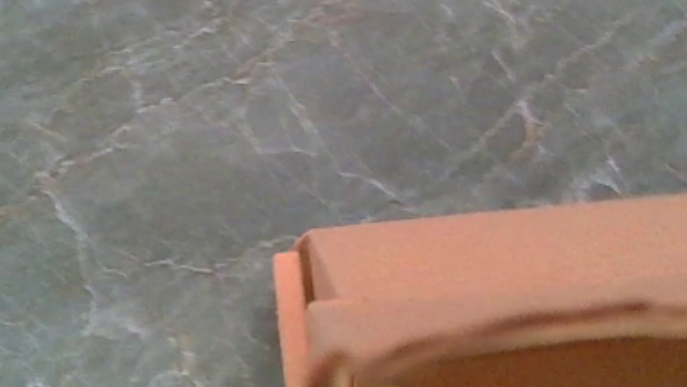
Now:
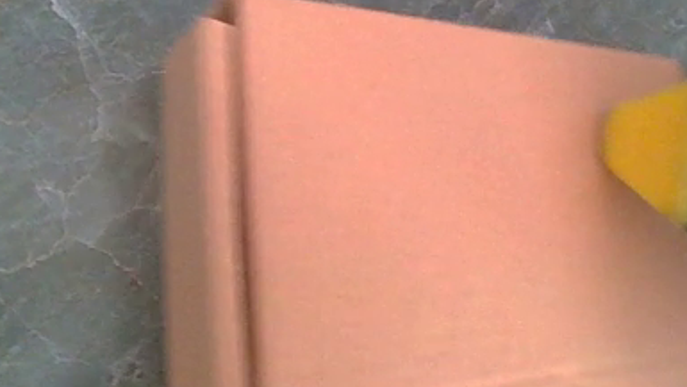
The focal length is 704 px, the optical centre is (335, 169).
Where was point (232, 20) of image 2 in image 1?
moved
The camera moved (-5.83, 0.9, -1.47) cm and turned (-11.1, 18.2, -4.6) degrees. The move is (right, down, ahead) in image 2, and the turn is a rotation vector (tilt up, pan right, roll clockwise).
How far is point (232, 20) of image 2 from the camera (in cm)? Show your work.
In image 1: it moved, so can't triangulate
Estimated depth ≈ 14.9 cm
